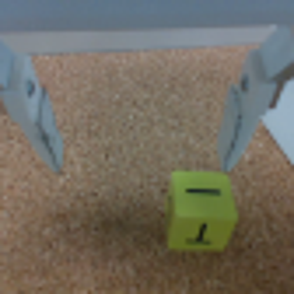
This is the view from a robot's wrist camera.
Prompt: Tell me if the yellow block would slide into a 8 centimeters opening without touching the sides.
Response: Yep

Prompt: Please report the distance between the lens and the yellow block.
Response: Approximately 20.2 centimeters

